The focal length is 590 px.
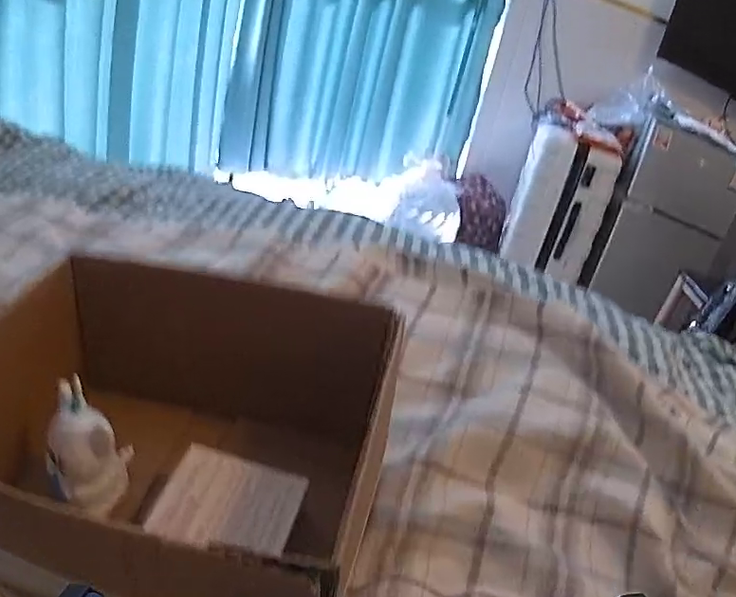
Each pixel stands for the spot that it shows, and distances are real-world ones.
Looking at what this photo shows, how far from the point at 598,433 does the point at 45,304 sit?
0.375 m

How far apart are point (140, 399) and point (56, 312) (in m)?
0.092

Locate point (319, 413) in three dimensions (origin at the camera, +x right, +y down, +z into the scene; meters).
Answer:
(-0.032, 0.075, 0.376)

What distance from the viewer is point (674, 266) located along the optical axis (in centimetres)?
183.1

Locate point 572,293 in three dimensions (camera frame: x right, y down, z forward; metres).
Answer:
(0.217, -0.012, 0.601)

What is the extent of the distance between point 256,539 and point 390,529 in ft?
0.280

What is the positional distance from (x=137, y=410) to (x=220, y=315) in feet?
0.327

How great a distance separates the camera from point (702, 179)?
1691mm

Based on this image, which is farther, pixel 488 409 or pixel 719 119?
pixel 719 119

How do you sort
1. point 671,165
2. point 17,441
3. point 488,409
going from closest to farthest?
point 17,441, point 488,409, point 671,165

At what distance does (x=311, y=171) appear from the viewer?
2.484 m

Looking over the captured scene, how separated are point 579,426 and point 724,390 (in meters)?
0.239

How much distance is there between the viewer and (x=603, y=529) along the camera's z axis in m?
0.335

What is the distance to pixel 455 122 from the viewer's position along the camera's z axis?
226.2 centimetres

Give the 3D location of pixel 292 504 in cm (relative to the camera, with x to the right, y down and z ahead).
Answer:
(-4.0, 10.8, 29.4)

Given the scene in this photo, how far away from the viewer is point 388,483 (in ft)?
1.121

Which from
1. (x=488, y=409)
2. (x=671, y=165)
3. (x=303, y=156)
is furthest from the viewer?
(x=303, y=156)

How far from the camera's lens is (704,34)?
1.720 m

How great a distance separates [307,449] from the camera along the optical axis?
0.372 meters

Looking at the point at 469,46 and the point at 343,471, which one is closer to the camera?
the point at 343,471

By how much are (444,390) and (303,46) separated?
2.135 m

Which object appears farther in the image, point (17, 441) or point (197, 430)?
point (197, 430)

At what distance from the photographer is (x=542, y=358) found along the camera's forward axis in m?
0.455
